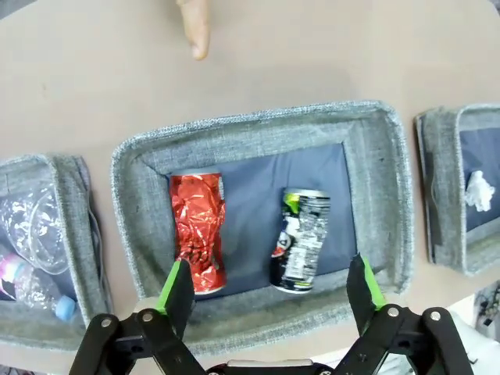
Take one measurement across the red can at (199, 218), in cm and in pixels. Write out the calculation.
Physical size ≈ 12.3 cm
Opposite edges: (195, 174), (206, 293)
Size in the image = √((206 − 195)² + (293 − 174)²) = 120 px
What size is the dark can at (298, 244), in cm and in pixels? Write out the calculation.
Physical size ≈ 11.0 cm
Opposite edges: (289, 292), (310, 190)
Size in the image = √((310 − 289)² + (292 − 190)²) = 104 px
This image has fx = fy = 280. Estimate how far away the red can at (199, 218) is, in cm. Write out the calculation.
Distance = focal length × physical size ÷ size in the image = 280 × 12.3 ÷ 120 = 28.7 cm
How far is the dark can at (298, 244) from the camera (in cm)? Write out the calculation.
Distance = focal length × physical size ÷ size in the image = 280 × 11.0 ÷ 104 = 29.6 cm
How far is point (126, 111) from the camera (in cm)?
30.7
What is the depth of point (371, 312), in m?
0.099
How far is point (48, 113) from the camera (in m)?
0.295
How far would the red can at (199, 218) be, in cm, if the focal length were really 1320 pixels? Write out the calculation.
Distance = focal length × physical size ÷ size in the image = 1320 × 12.3 ÷ 120 = 135.3 cm
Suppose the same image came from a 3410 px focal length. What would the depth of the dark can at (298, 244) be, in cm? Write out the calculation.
Distance = focal length × physical size ÷ size in the image = 3410 × 11.0 ÷ 104 = 360.7 cm
